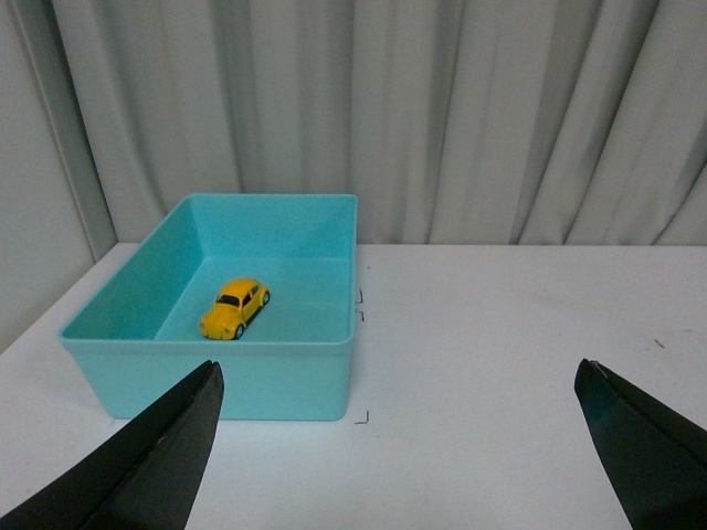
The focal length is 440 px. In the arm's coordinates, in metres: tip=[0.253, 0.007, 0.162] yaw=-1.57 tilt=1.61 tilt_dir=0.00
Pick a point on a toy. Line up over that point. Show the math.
Toy: at (241, 297)
Where the gripper would land: below the picture
Offset right in the picture ≈ -0.127 m
Offset up in the picture ≈ 0.340 m
Picture right, in the arm's axes = (cos(yaw), sin(yaw)) = (cos(-1.57), sin(-1.57)) = (0.001, -1.000)
Picture up, in the arm's axes = (-sin(yaw), cos(yaw)) = (1.000, 0.001)
Move = offset right × picture right + offset up × picture up = -0.127 × (0.001, -1.000) + 0.340 × (1.000, 0.001) = (0.340, 0.127) m
Goal = tip + move = (0.253, 0.007) + (0.340, 0.127) = (0.593, 0.134) m
Length of the move = √(0.340² + 0.127²) = 0.363 m
Already lined up (within 0.02 m)? 0.363 ≥ 0.02, so no
